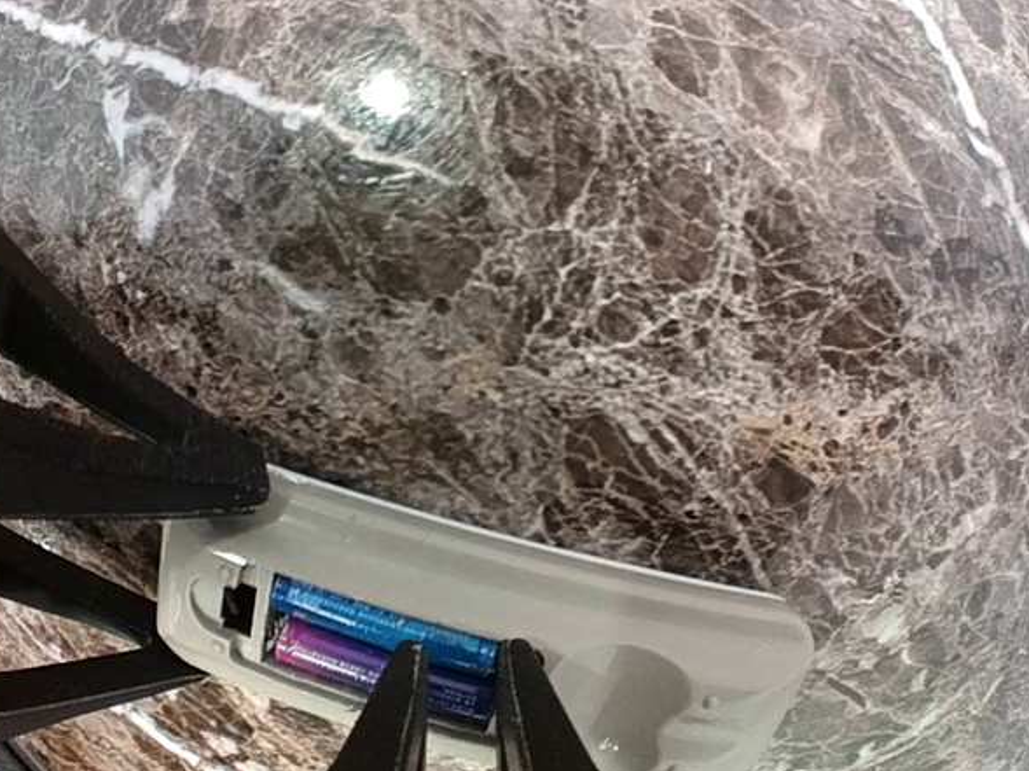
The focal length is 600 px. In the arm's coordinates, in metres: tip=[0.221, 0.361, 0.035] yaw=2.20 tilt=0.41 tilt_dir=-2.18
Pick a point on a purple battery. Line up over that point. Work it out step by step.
Purple battery: at (322, 652)
Going straight down, the gripper lands at: (480, 605)
Gap right in the image ≈ -0.027 m
Gap up in the image ≈ -0.004 m
Image right, in the arm's axes = (cos(yaw), sin(yaw)) = (cos(2.20), sin(2.20)) = (-0.589, 0.808)
Image up, in the arm's axes = (-sin(yaw), cos(yaw)) = (-0.808, -0.589)
Move = gap right × image right + gap up × image up = -0.027 × (-0.589, 0.808) + (-0.004) × (-0.808, -0.589) = (0.019, -0.019) m
Goal = tip + move = (0.221, 0.361) + (0.019, -0.019) = (0.240, 0.342) m
Distance to move = √(0.019² + (-0.019)²) = 0.027 m
Lined up already (within 0.02 m)? 0.027 ≥ 0.02, so no
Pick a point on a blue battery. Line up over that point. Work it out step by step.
Blue battery: at (360, 621)
Going straight down, the gripper lands at: (480, 605)
Gap right in the image ≈ -0.019 m
Gap up in the image ≈ 0.005 m (measured parallel to the ground, though from here the point appears below the landing spot)
Image right, in the arm's axes = (cos(yaw), sin(yaw)) = (cos(2.20), sin(2.20)) = (-0.589, 0.808)
Image up, in the arm's axes = (-sin(yaw), cos(yaw)) = (-0.808, -0.589)
Move = gap right × image right + gap up × image up = -0.019 × (-0.589, 0.808) + 0.005 × (-0.808, -0.589) = (0.007, -0.018) m
Goal = tip + move = (0.221, 0.361) + (0.007, -0.018) = (0.228, 0.343) m
Distance to move = √(0.007² + (-0.018)²) = 0.019 m
Lined up already (within 0.02 m)? 0.019 < 0.02, so yes
